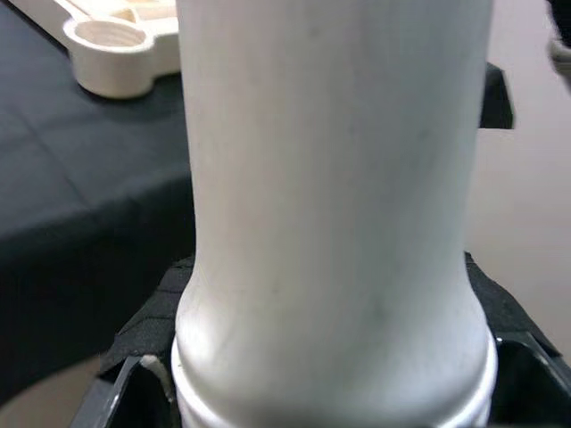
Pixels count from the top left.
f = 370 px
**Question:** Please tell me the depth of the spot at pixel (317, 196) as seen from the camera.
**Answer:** Seen from the camera, the spot at pixel (317, 196) lies at a depth of 50mm.

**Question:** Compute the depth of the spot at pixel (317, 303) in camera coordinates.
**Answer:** The spot at pixel (317, 303) appears at a camera distance of 54mm.

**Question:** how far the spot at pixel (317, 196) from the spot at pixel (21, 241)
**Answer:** The spot at pixel (317, 196) and the spot at pixel (21, 241) sit about 170mm from each other.

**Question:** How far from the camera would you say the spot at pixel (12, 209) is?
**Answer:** The camera's distance to the spot at pixel (12, 209) comes out to 168mm.

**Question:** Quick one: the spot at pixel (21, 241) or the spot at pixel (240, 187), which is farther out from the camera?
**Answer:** In terms of distance to the camera, between the spot at pixel (240, 187) and the spot at pixel (21, 241) the larger belongs to the spot at pixel (21, 241).

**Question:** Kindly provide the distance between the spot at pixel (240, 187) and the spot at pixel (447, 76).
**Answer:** The direct distance between the spot at pixel (240, 187) and the spot at pixel (447, 76) works out to 32mm.

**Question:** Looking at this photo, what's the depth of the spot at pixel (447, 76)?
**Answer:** The spot at pixel (447, 76) has a depth from the camera of 48mm.

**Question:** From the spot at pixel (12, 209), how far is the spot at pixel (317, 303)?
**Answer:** Measured in 3D, the distance from the spot at pixel (12, 209) to the spot at pixel (317, 303) is 176mm.

